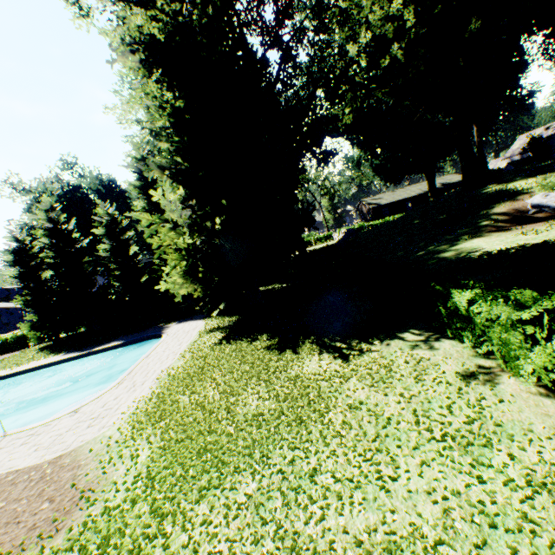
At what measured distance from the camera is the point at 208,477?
6086mm

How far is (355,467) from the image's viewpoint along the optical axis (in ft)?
17.5

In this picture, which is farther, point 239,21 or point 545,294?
point 239,21

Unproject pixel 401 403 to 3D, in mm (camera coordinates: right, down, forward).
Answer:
(2962, 3025, 6652)

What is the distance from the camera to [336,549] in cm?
411

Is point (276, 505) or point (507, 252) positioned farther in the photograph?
point (507, 252)

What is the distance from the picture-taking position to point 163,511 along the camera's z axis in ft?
18.0

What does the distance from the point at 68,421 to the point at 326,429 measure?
33.4 ft

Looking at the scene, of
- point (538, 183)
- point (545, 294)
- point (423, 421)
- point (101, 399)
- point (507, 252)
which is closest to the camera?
point (423, 421)

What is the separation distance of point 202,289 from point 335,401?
12611mm

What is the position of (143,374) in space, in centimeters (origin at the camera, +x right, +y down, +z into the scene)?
(-639, 461, 1323)

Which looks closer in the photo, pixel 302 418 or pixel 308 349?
pixel 302 418

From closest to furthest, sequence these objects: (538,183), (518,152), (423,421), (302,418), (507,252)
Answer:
(423,421), (302,418), (507,252), (538,183), (518,152)

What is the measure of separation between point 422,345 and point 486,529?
551 cm

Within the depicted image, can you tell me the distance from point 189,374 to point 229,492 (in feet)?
21.8

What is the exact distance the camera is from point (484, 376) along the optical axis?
676 centimetres

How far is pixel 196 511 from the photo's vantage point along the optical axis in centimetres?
532

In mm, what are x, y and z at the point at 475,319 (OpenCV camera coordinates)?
(5060, 1074, 7086)

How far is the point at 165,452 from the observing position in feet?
23.6

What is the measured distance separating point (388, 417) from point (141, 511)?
18.1 ft

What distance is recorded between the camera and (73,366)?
21.1m

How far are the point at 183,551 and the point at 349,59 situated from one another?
18.1 meters

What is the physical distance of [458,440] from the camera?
5.30m
